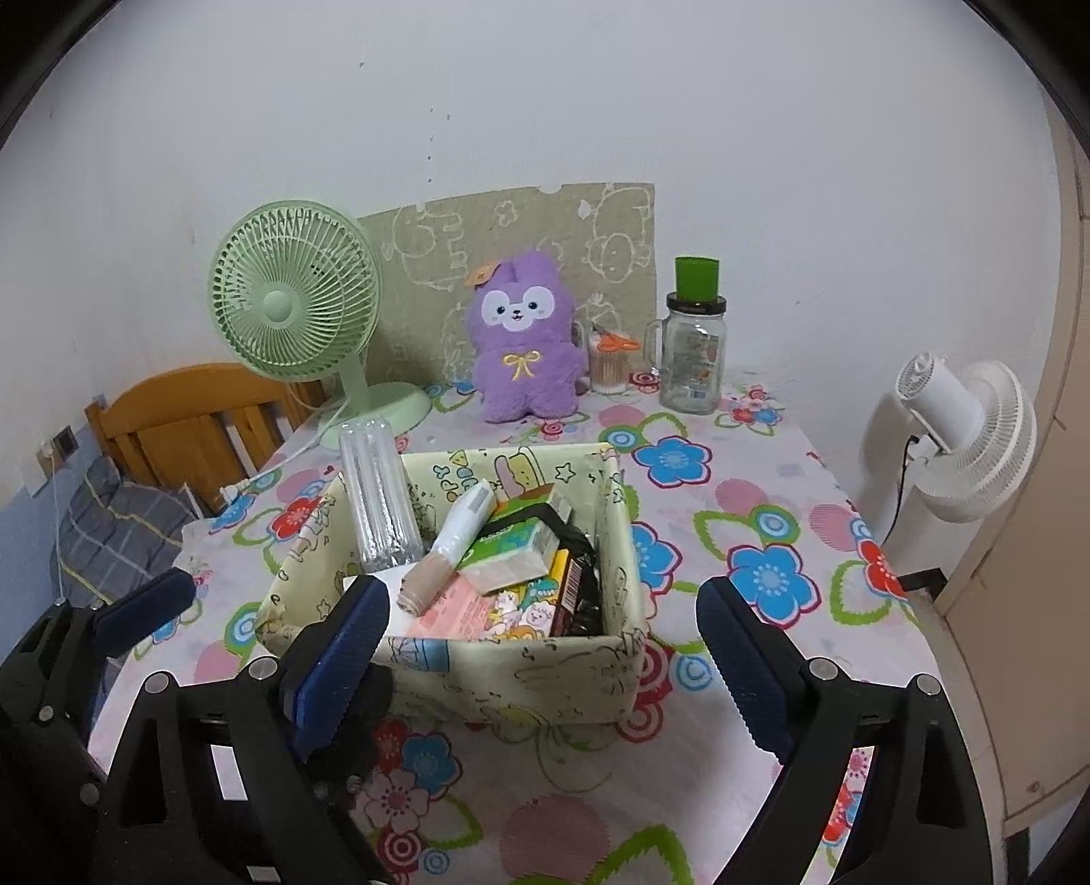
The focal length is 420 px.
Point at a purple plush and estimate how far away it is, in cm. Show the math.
Pixel: (528, 367)
Edges: (473, 343), (571, 331)
Apparent size = sqrt((571 - 473)**2 + (343 - 331)**2) = 99 px
Real size ~ 12.2 cm
Depth = focal length * real size / apparent size = 420 * 12.2 / 99 = 51.8 cm
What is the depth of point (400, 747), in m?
0.204
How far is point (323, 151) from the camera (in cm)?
42.6
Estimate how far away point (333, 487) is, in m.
0.264
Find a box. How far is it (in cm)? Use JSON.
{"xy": [565, 680], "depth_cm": 16.9}
